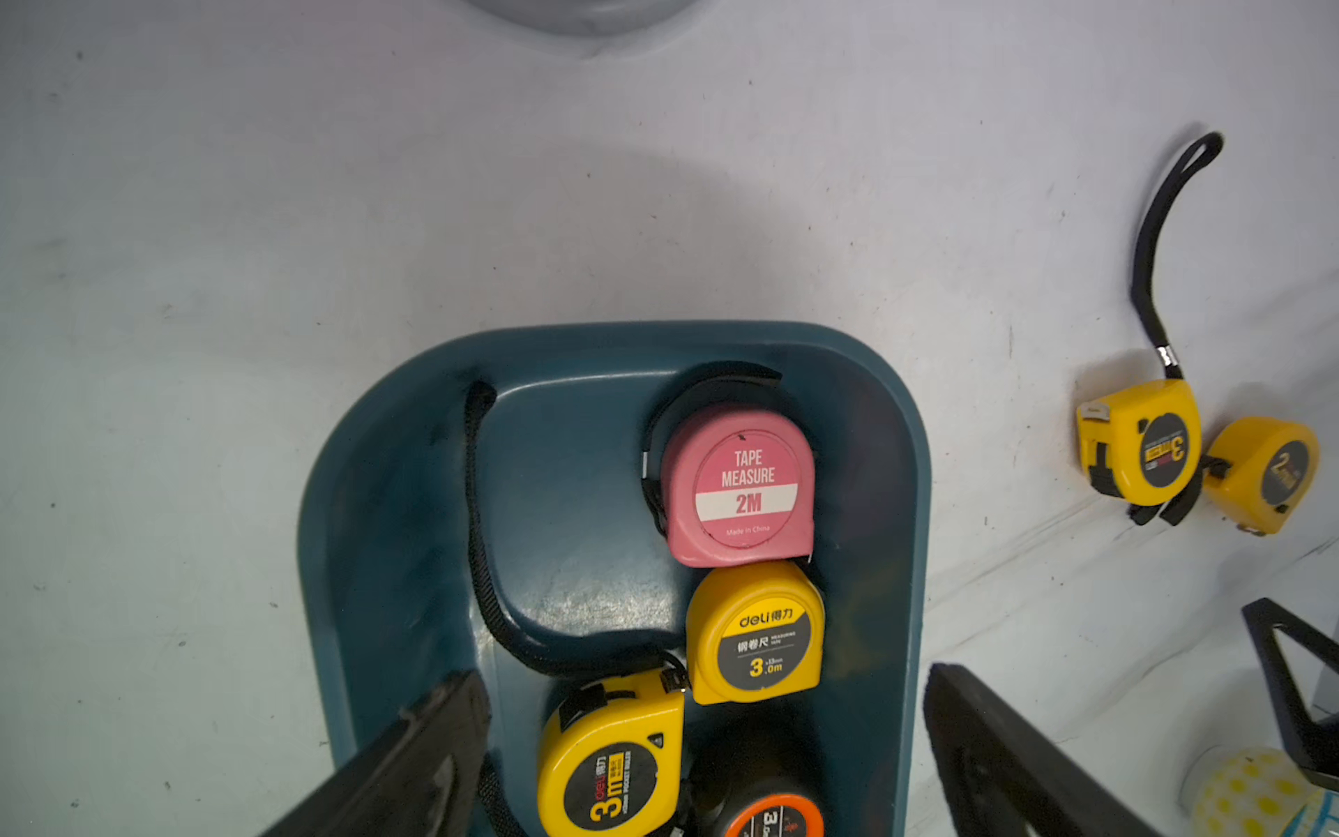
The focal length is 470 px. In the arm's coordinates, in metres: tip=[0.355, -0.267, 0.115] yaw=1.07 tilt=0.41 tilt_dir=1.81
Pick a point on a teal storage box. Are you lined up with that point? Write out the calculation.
Teal storage box: pixel (404, 508)
Going straight down, the gripper lands at: (612, 511)
Offset right in the picture: about -0.064 m
Offset up in the picture: about 0.019 m
Picture right, in the arm's axes = (cos(yaw), sin(yaw)) = (cos(1.07), sin(1.07)) = (0.480, 0.877)
Picture up, in the arm's axes = (-sin(yaw), cos(yaw)) = (-0.877, 0.480)
Move = offset right * picture right + offset up * picture up = -0.064 * (0.480, 0.877) + 0.019 * (-0.877, 0.480) = (-0.047, -0.047) m
New position = tip + move = (0.355, -0.267) + (-0.047, -0.047) = (0.308, -0.314) m
Distance to move = sqrt((-0.047)^2 + (-0.047)^2) = 0.066 m
Lined up (within 0.02 m)? 0.066 >= 0.02, so no
